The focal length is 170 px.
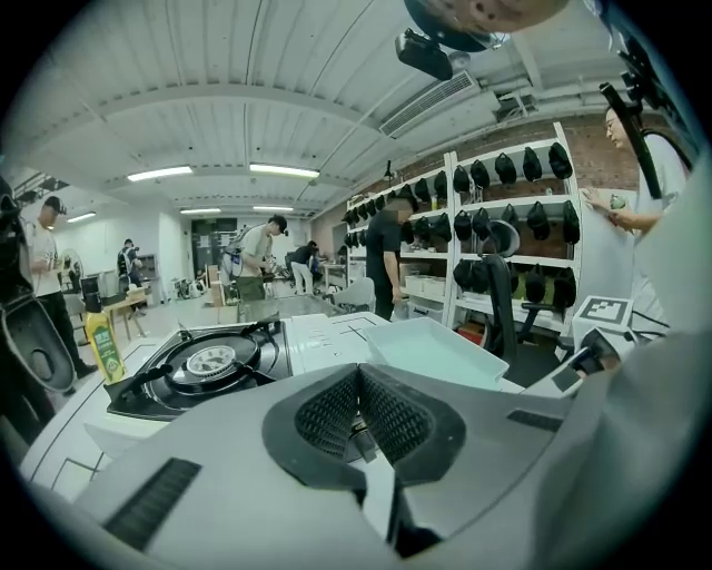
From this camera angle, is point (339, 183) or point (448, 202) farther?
point (339, 183)

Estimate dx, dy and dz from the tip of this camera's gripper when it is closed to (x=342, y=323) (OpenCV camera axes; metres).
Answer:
(-0.045, 0.072, 0.398)

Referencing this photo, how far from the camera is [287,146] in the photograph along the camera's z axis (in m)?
2.330

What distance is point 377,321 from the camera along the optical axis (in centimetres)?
52.9

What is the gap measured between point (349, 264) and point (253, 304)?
2.157 m

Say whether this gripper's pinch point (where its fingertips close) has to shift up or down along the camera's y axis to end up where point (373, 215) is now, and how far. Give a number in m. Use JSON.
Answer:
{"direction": "up", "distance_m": 1.066}

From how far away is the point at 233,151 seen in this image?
7.022ft

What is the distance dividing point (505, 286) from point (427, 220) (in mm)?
1293

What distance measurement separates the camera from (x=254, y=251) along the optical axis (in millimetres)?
1723

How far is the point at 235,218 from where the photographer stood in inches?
181.70

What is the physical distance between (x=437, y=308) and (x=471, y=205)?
3.454 feet

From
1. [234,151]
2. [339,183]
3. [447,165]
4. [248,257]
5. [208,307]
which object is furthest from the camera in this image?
[339,183]

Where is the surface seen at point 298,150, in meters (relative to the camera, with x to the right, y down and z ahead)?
(-1.005, -2.403, 2.521)

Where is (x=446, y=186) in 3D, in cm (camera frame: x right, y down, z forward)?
(87.8, -91.3, 135.0)

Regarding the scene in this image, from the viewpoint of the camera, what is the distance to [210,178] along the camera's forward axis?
2738mm

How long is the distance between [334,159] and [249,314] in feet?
10.994

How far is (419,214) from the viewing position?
1.696 metres

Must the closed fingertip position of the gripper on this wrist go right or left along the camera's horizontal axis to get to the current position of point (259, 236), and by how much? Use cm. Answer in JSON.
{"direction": "left", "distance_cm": 109.3}

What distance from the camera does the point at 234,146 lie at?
1.997m

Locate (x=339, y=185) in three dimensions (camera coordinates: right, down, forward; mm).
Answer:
(-352, -2435, 3855)

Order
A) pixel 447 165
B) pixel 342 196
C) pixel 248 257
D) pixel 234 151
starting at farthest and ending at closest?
1. pixel 342 196
2. pixel 234 151
3. pixel 248 257
4. pixel 447 165

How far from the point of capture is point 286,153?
8.295ft

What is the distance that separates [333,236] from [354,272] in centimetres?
155.9

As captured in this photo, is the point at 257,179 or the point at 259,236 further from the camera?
the point at 257,179

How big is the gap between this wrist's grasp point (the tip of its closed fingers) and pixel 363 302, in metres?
1.385

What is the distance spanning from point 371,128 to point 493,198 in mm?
1774

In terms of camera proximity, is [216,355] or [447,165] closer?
[216,355]
